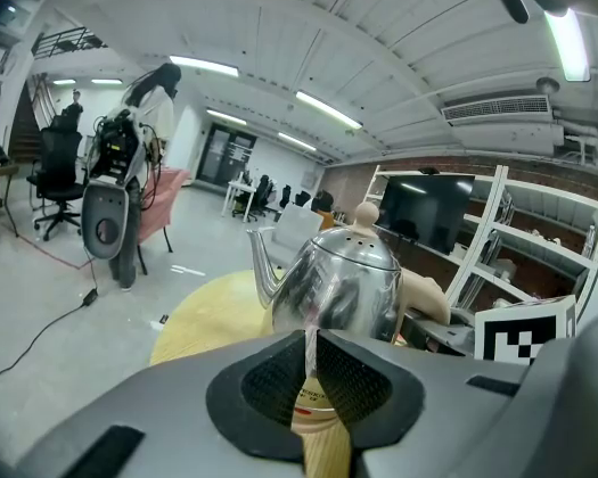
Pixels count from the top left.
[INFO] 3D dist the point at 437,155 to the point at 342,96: 192.3 cm.
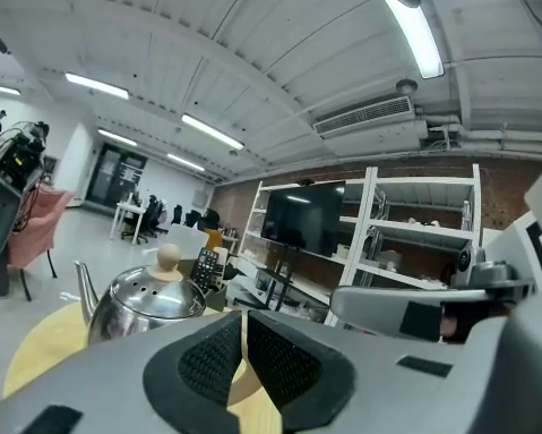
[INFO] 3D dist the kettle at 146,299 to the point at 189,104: 358.3 cm.
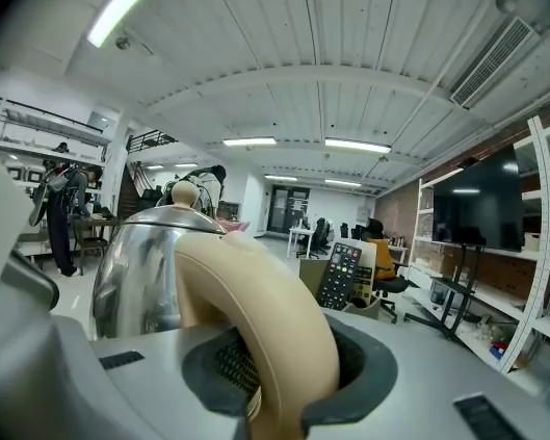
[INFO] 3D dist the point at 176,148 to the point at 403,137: 646.4 cm.
